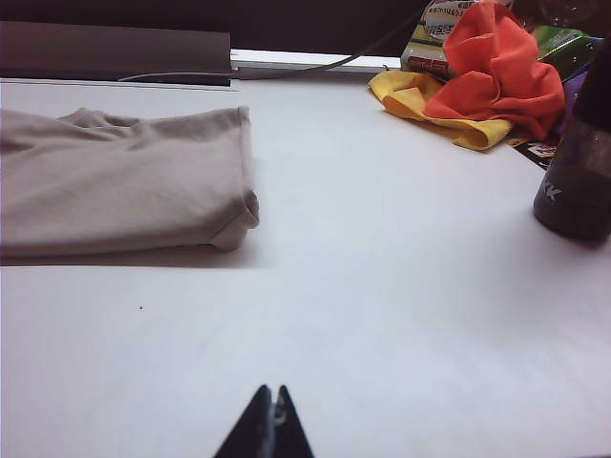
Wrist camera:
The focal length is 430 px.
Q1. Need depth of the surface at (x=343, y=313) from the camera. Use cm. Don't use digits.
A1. twenty-nine centimetres

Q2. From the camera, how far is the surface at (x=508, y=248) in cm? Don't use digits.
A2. thirty-eight centimetres

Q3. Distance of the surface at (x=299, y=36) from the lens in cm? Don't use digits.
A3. seventy-three centimetres

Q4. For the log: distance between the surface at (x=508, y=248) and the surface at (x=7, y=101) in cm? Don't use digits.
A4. fifty-eight centimetres

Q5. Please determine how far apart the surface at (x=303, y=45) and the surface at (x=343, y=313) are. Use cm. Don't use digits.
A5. fifty-nine centimetres

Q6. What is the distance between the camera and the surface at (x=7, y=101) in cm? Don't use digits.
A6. fifty-three centimetres

